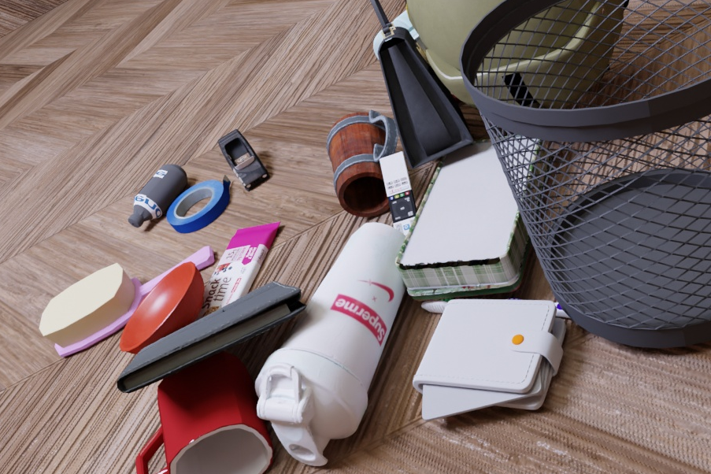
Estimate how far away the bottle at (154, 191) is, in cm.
106.1
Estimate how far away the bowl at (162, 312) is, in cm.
81.8
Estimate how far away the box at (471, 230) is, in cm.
71.5
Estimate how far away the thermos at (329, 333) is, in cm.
65.4
